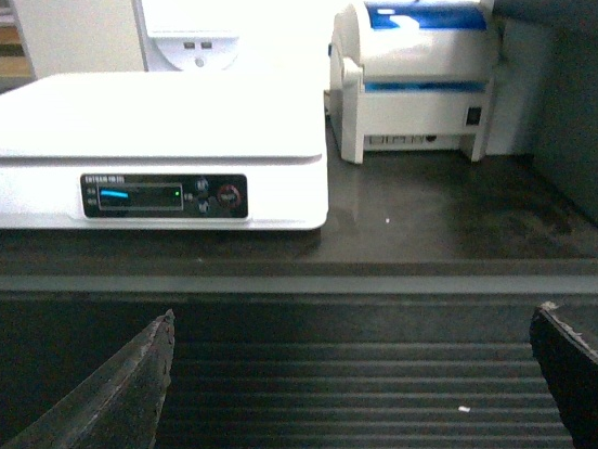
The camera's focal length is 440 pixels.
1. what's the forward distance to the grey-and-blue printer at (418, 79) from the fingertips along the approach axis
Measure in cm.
Around 41.9 centimeters.
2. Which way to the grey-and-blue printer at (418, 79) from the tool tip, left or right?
Right.
